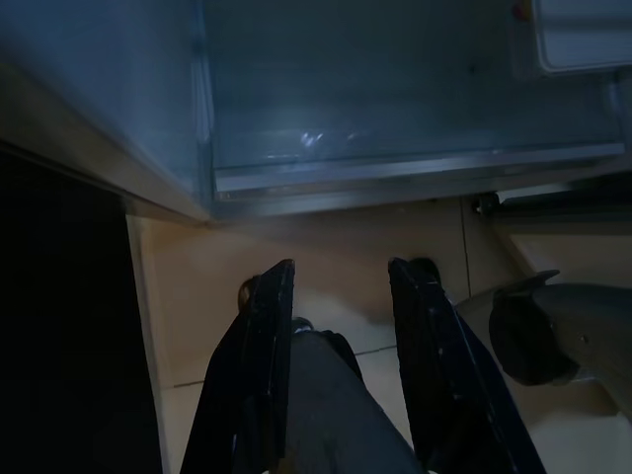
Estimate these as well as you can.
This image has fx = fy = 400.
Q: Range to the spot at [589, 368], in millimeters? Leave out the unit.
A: 298
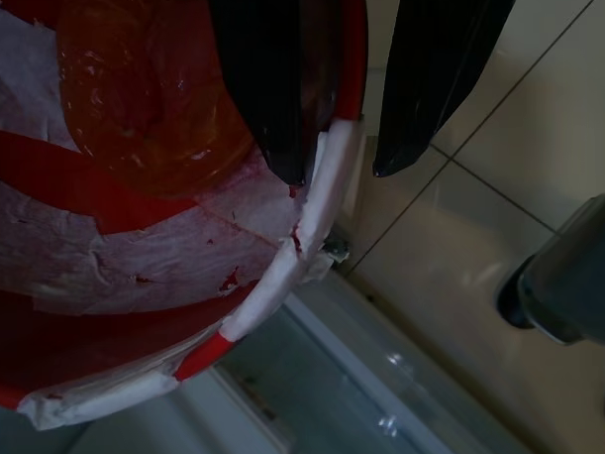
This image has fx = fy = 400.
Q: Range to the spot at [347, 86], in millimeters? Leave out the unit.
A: 75
